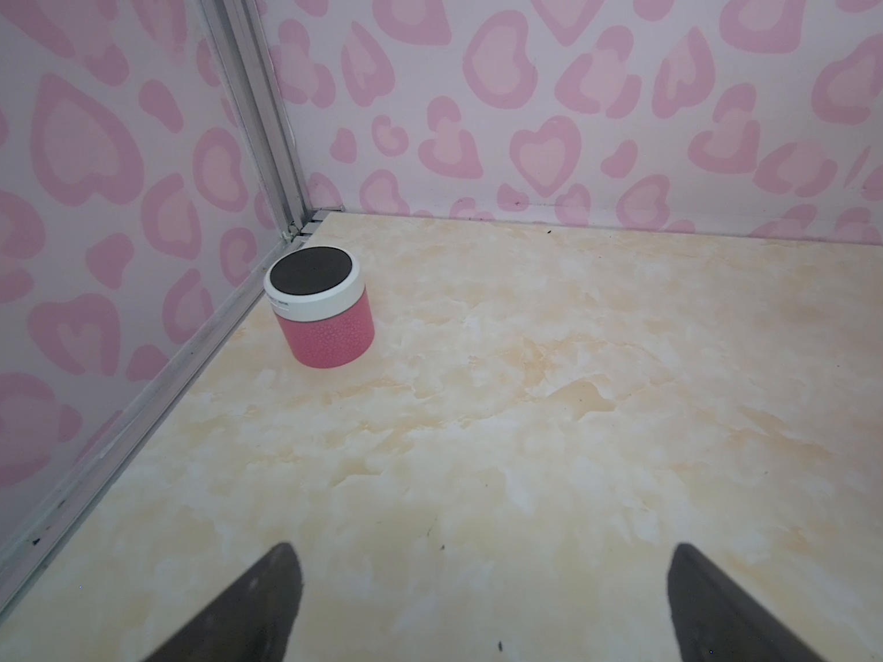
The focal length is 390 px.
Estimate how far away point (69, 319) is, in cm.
26.0
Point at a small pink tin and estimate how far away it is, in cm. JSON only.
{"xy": [315, 289], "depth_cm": 24.1}
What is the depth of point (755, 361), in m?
0.279
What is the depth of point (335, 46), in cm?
36.9
